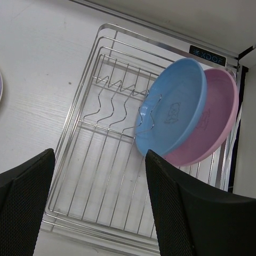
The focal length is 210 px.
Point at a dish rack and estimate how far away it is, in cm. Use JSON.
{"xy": [98, 176], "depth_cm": 46.1}
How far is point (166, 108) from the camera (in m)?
0.42
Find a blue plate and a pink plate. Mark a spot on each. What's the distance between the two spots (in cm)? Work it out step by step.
Blue plate: at (172, 112), depth ~ 40.2 cm
Pink plate: at (216, 114), depth ~ 36.7 cm
Difference across the image ~ 6.8 cm
Depth difference = 40.2 - 36.7 = 3.5 cm
Distance = sqrt(difference across the image**2 + depth difference**2) = sqrt(6.8**2 + 3.5**2) = 7.6 cm
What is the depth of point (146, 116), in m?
0.46
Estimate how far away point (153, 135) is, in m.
0.42
